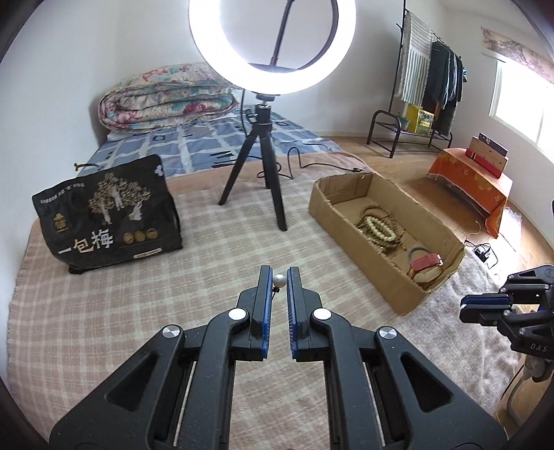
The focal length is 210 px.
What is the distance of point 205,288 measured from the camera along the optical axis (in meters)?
0.257

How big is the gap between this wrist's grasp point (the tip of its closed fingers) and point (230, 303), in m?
0.145

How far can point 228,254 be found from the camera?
1.002ft

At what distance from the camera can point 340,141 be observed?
185.8 centimetres

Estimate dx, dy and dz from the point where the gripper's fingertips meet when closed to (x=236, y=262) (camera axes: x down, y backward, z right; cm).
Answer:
(2.9, -16.5, -5.8)

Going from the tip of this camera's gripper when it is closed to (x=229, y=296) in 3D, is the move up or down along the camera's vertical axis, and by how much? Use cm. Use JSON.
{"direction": "down", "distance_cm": 6.4}

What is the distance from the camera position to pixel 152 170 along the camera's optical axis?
0.756 ft

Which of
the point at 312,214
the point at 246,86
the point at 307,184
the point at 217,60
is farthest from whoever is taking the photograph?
the point at 307,184

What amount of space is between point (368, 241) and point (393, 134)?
245.5 centimetres

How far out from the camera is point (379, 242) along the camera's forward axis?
0.331 m

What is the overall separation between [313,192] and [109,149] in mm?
922

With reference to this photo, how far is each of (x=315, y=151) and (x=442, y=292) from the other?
57.4 cm

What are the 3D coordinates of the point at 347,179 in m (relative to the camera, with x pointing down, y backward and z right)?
(-0.076, -0.403, 0.137)

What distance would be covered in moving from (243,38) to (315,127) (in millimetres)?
1037

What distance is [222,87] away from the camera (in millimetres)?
884

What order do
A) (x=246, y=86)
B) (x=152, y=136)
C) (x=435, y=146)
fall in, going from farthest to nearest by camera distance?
(x=435, y=146), (x=152, y=136), (x=246, y=86)

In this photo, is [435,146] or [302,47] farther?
[435,146]

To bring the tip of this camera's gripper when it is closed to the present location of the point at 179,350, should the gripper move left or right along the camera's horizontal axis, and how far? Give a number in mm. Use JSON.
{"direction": "left", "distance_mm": 35}

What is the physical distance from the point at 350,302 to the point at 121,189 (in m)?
0.333

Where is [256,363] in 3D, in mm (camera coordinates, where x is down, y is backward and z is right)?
(154, -187, -22)

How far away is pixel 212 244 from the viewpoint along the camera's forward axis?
0.320 m

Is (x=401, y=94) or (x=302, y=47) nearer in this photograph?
(x=302, y=47)

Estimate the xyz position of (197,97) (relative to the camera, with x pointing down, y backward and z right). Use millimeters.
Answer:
(-593, -877, -392)

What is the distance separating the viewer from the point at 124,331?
0.606 ft

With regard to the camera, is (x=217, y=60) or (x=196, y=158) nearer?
(x=217, y=60)

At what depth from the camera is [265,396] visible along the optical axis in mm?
158

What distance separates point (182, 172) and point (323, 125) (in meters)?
1.662
